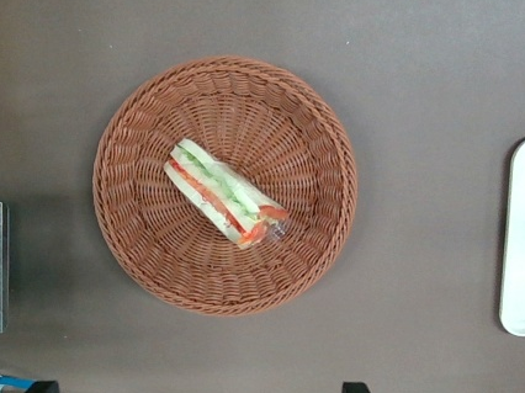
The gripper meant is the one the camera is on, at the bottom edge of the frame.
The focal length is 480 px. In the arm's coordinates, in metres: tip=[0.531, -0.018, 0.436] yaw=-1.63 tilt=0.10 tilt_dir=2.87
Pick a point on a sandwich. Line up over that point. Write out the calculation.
Sandwich: pixel (221, 194)
Spot straight below the gripper: (232, 202)
Offset right in the picture ≈ -0.012 m
Offset up in the picture ≈ 0.005 m
Picture right, in the arm's axes = (cos(yaw), sin(yaw)) = (cos(-1.63), sin(-1.63)) = (-0.059, -0.998)
Picture up, in the arm's axes = (-sin(yaw), cos(yaw)) = (0.998, -0.059)
Move = offset right * picture right + offset up * picture up = -0.012 * (-0.059, -0.998) + 0.005 * (0.998, -0.059) = (0.006, 0.012) m
New position = tip + move = (0.531, -0.018) + (0.006, 0.012) = (0.537, -0.006) m
Length of the move = sqrt(0.006^2 + 0.012^2) = 0.013 m
Lined up already (within 0.02 m)? 0.013 < 0.02, so yes
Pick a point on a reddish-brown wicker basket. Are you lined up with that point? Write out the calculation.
Reddish-brown wicker basket: pixel (317, 250)
Spot straight below the gripper: (232, 202)
Offset right in the picture ≈ 0.097 m
Offset up in the picture ≈ -0.073 m
Picture right, in the arm's axes = (cos(yaw), sin(yaw)) = (cos(-1.63), sin(-1.63)) = (-0.059, -0.998)
Picture up, in the arm's axes = (-sin(yaw), cos(yaw)) = (0.998, -0.059)
Move = offset right * picture right + offset up * picture up = 0.097 * (-0.059, -0.998) + (-0.073) * (0.998, -0.059) = (-0.079, -0.092) m
New position = tip + move = (0.531, -0.018) + (-0.079, -0.092) = (0.452, -0.110) m
Length of the move = sqrt((-0.079)^2 + (-0.092)^2) = 0.121 m
Lined up (within 0.02 m)? 0.121 >= 0.02, so no
